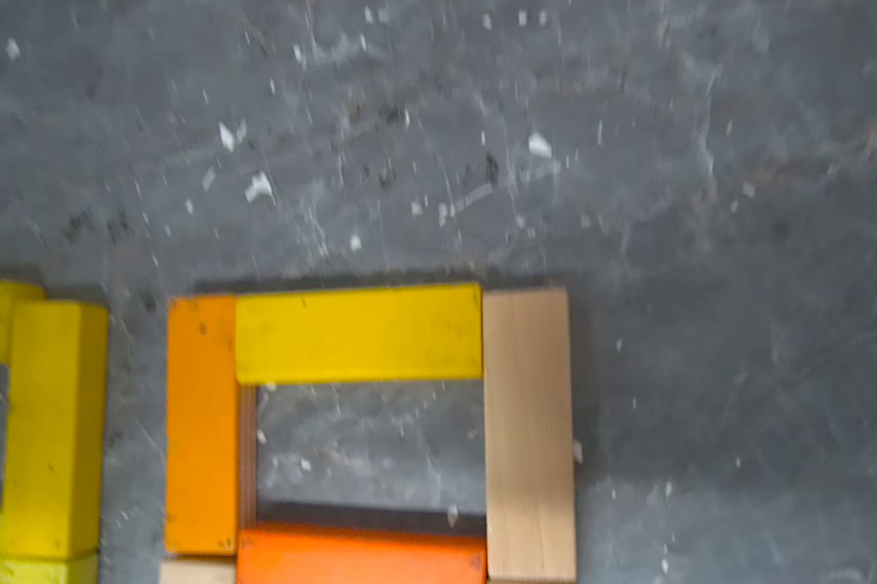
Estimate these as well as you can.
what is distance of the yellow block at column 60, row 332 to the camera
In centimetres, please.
around 19.4 cm
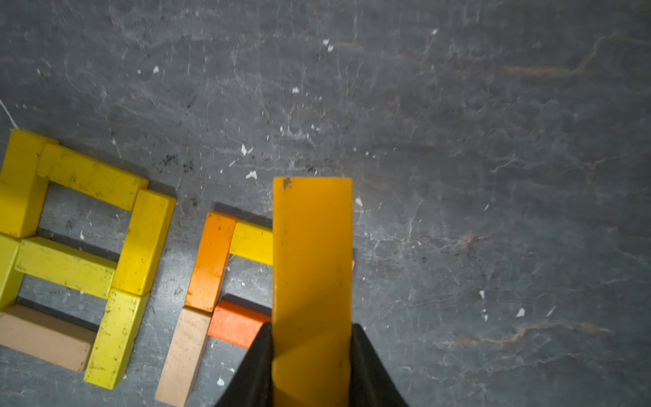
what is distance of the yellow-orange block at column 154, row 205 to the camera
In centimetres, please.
around 21.3 cm
